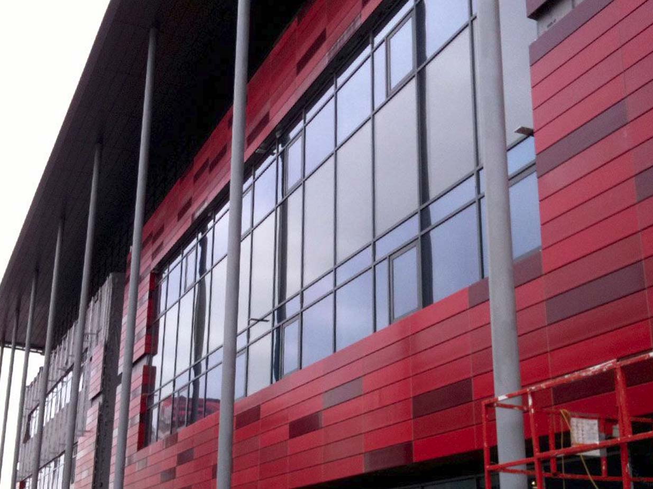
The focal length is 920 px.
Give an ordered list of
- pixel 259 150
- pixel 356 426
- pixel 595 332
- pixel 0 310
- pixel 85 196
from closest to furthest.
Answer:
pixel 595 332
pixel 356 426
pixel 259 150
pixel 85 196
pixel 0 310

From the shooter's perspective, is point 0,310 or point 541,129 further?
point 0,310

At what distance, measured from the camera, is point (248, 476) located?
21.0 m

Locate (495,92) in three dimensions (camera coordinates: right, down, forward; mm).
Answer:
(1822, -1642, 9955)

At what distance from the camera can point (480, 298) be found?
13224 mm

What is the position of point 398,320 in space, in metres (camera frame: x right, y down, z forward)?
(1.24, 1.31, 15.77)

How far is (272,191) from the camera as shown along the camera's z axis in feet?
74.9

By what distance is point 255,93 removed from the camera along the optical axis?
79.8ft

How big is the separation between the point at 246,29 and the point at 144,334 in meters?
16.0

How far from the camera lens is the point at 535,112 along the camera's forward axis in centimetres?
1250

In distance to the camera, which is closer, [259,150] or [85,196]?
[259,150]

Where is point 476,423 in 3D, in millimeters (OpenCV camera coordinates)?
(2120, 2534, 13014)

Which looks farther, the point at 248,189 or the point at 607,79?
the point at 248,189

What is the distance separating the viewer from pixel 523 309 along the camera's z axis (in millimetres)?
12149

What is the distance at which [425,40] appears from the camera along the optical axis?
53.8 feet

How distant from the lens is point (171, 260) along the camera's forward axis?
31.4 meters

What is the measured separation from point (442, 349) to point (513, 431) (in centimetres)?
556

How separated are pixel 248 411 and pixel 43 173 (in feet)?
55.9

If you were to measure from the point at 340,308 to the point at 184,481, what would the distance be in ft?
32.4

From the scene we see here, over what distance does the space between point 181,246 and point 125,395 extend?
7.99m

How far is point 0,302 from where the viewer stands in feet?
164

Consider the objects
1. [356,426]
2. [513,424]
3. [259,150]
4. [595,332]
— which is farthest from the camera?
[259,150]

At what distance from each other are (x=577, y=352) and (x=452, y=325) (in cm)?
317
